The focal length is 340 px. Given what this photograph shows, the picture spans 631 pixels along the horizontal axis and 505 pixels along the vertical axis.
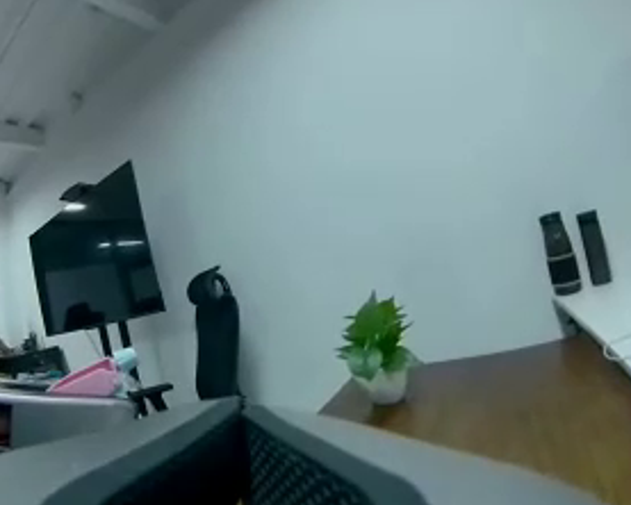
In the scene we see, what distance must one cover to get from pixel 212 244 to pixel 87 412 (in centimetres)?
152.5

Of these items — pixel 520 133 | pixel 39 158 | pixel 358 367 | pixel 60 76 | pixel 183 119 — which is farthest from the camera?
pixel 39 158

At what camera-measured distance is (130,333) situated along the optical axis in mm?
1934

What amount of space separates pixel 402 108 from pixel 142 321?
1.792 metres

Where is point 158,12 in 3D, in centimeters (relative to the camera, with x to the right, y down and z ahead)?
(-89.3, -148.0, 167.5)

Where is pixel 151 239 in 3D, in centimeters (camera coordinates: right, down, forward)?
(-93.6, -6.8, 182.9)

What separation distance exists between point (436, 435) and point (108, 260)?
1.578 meters

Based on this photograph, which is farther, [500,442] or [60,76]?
[60,76]

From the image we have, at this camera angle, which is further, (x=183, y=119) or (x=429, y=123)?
(x=183, y=119)

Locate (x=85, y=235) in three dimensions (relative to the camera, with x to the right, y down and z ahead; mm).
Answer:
(-1211, -84, 1564)

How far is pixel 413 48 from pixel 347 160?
48.2 centimetres

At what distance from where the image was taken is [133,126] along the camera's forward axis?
6.102 feet

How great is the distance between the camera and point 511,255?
43.02 inches

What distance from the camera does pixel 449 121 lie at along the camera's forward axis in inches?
44.90

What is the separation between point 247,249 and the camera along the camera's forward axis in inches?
60.58

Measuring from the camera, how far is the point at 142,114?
1820 millimetres

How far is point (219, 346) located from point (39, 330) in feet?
8.542

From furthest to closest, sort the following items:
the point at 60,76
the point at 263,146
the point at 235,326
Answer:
the point at 60,76
the point at 263,146
the point at 235,326

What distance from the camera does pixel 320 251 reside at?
138.4 centimetres

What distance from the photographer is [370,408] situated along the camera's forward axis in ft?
2.283

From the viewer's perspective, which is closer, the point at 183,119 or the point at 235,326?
the point at 235,326

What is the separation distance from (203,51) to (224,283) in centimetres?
122.5

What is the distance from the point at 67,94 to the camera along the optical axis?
217.1 cm
